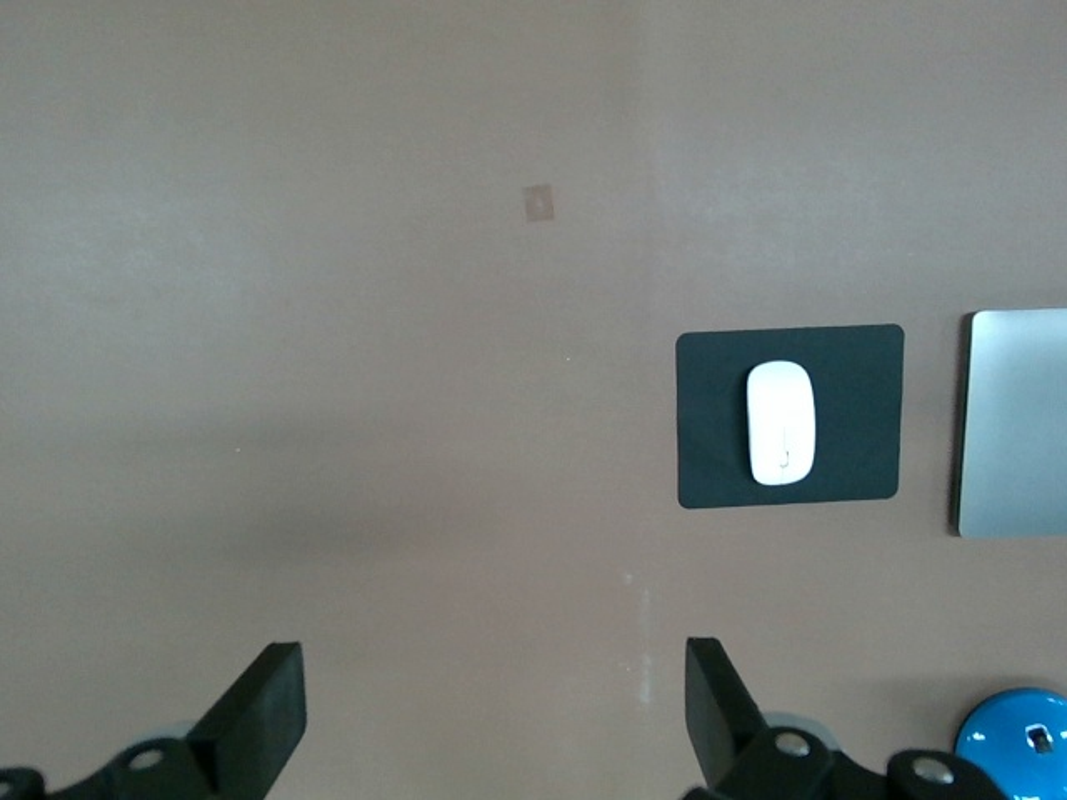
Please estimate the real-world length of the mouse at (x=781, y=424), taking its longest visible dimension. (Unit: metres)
0.111

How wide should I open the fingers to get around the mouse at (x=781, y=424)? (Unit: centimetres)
5.9

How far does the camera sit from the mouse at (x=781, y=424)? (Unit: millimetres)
570

